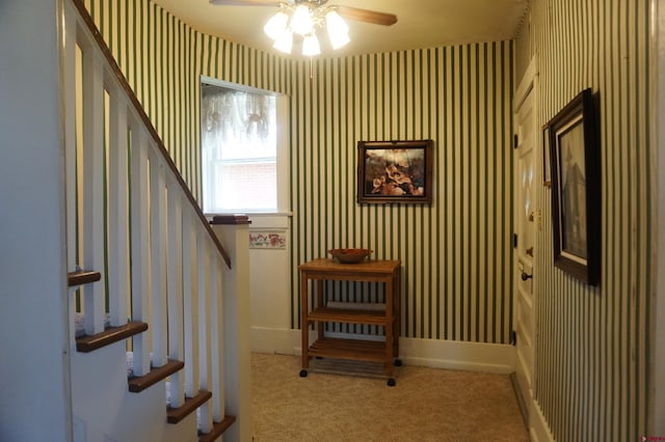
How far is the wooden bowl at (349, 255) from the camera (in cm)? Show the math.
Edges: (329, 253), (370, 253)
Real size ≈ 32.9 cm
Apparent size = 370 − 329 = 41 px
Focal length ≈ 420 px
Distance from the camera = focal length × real size / apparent size = 420 × 32.9 / 41 = 337.0 cm
